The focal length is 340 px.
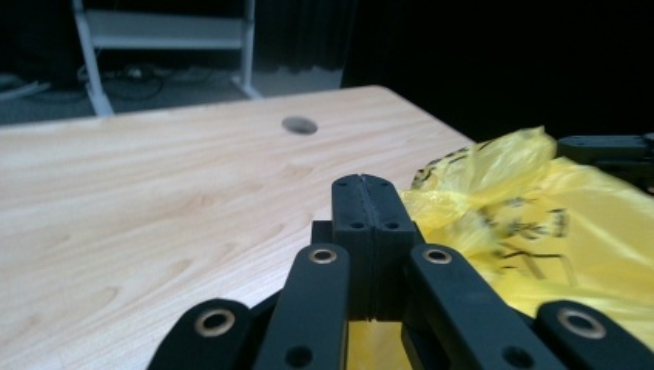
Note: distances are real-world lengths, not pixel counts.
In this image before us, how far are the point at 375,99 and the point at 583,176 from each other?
449 mm

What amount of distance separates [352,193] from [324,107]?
1.446 feet

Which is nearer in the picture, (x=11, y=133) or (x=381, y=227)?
(x=381, y=227)

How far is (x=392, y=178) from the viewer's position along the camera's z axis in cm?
40.6

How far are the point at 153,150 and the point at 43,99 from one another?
5.263 ft

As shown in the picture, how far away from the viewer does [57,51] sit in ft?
4.91

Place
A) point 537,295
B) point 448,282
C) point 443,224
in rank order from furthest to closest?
1. point 443,224
2. point 537,295
3. point 448,282

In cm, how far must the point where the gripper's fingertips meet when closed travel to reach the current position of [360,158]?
31.8

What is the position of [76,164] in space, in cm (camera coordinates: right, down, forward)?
(-23.5, -2.0, 31.0)

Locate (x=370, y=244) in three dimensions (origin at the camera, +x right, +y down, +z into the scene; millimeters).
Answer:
(10, 14, 82)

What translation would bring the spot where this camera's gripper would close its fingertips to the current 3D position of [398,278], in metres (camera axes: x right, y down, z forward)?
(0.008, 0.015, -0.031)

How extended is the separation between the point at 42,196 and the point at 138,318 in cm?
14.8

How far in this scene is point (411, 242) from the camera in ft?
0.27

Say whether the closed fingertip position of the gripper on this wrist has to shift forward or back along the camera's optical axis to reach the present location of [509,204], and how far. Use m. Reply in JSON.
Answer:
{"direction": "forward", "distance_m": 0.041}

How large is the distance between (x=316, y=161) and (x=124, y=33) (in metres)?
1.57

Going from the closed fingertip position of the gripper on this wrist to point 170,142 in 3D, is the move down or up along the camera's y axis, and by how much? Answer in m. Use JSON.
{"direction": "up", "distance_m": 0.055}

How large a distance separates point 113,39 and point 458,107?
1501mm

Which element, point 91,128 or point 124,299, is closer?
point 124,299

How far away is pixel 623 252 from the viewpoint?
13.7 cm

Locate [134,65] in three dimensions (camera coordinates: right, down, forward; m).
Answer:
(-1.076, -0.673, 1.854)

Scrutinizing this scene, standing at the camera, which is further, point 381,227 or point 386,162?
point 386,162

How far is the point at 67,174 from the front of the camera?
29.7 centimetres

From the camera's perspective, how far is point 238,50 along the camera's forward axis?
6.768 ft

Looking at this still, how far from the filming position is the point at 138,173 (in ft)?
1.04

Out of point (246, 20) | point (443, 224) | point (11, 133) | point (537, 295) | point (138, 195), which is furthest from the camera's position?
point (246, 20)

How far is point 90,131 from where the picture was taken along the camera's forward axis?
1.154ft

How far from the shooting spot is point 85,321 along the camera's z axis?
20.6 cm
